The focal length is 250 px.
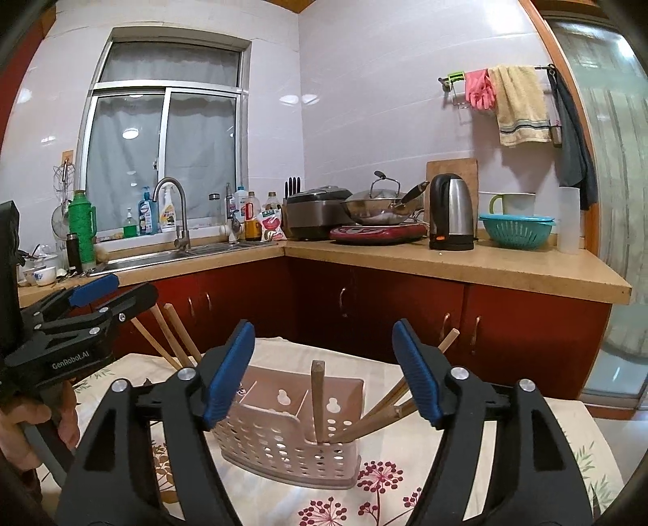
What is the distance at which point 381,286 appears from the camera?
68.2 cm

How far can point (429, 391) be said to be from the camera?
0.072 meters

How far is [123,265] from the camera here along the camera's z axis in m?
0.728

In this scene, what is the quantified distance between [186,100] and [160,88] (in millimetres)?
227

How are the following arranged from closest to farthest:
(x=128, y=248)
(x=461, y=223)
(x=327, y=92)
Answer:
(x=461, y=223) < (x=128, y=248) < (x=327, y=92)

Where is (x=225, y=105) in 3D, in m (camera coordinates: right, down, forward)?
(-0.723, -1.127, 1.461)

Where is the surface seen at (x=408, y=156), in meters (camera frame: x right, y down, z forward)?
(0.418, -0.517, 1.122)

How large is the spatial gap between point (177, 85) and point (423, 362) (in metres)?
1.840

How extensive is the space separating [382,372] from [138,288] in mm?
468

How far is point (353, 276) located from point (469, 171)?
689mm

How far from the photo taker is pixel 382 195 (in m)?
0.871

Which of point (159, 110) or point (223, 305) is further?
point (159, 110)

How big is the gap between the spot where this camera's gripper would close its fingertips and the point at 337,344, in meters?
0.784

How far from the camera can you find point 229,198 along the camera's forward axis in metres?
1.320

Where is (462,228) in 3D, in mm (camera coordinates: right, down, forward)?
(403, -94, 646)

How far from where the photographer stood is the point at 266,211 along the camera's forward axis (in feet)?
4.259

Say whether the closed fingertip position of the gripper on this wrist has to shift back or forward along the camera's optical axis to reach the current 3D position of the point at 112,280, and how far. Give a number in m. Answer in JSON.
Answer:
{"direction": "forward", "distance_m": 0.050}

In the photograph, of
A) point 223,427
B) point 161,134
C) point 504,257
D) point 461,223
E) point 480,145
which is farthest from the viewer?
point 161,134

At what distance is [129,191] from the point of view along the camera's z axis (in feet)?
3.697

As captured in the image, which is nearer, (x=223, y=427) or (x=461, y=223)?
(x=223, y=427)

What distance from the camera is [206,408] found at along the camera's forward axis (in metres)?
0.066

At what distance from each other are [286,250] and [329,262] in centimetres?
24.2

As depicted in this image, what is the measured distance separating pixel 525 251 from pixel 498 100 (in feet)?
1.996

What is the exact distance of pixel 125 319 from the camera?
119 mm

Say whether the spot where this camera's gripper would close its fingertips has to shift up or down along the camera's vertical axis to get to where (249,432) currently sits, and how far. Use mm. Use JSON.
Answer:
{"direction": "down", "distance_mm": 140}

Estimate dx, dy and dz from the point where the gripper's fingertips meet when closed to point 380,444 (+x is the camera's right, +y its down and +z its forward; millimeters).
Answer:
(77, 219, 143)

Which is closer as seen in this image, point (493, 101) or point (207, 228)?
point (493, 101)
